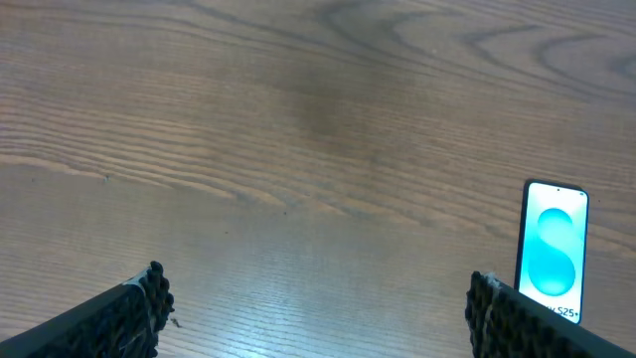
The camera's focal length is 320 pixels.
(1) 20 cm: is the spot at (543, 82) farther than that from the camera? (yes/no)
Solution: Yes.
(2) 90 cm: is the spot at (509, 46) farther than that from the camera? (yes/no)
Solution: No.
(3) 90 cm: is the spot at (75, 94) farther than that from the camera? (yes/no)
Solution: No.
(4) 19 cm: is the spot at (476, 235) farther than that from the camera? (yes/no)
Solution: Yes.
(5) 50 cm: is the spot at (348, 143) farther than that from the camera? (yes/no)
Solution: No.
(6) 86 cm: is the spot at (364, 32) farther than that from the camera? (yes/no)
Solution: No.
